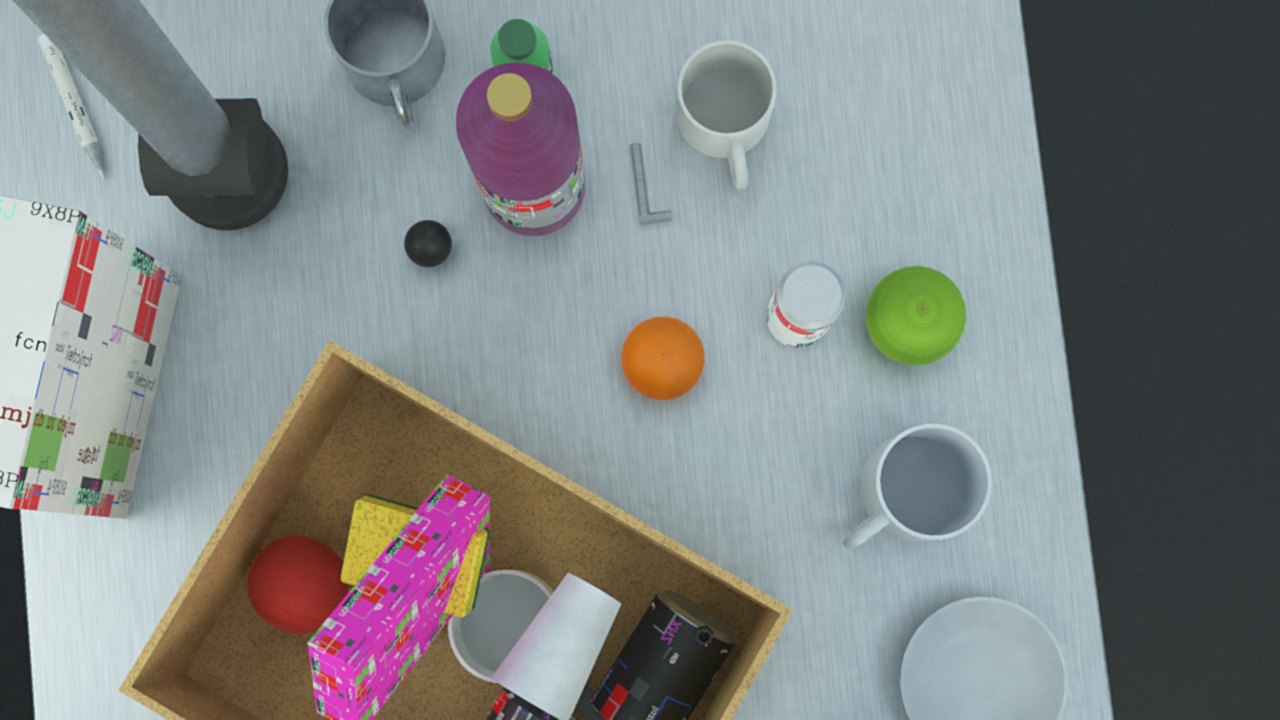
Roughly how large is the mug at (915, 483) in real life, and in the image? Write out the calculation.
Real size ~ 10.2 cm
Endpoints: (861, 489), (990, 475)
Size in pixels = sqrt((990 - 861)**2 + (489 - 475)**2) = 130 px
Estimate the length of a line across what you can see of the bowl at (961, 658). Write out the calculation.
Real size ~ 12.9 cm
Endpoints: (903, 658), (1063, 658)
Size in pixels = 1063 - 903 = 160 px
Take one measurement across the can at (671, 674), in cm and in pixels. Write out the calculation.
Real size ~ 7.2 cm
Endpoints: (624, 645), (702, 694)
Size in pixels = sqrt((702 - 624)**2 + (694 - 645)**2) = 92 px
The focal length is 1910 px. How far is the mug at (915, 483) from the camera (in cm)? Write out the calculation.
Depth = focal length * real size / size in pixels = 1910 * 10.2 / 130 = 149.9 cm
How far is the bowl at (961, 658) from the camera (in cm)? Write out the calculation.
Depth = focal length * real size / size in pixels = 1910 * 12.9 / 160 = 154.0 cm
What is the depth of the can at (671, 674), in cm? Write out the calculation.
Depth = focal length * real size / size in pixels = 1910 * 7.2 / 92 = 149.5 cm
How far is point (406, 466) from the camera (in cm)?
158.7
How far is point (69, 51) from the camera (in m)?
1.193
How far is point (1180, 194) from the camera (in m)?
2.469
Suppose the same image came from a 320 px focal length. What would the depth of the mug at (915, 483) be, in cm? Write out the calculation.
Depth = focal length * real size / size in pixels = 320 * 10.2 / 130 = 25.1 cm
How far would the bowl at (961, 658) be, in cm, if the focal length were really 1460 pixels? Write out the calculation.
Depth = focal length * real size / size in pixels = 1460 * 12.9 / 160 = 117.7 cm
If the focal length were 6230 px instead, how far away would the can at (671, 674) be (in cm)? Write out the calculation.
Depth = focal length * real size / size in pixels = 6230 * 7.2 / 92 = 487.6 cm
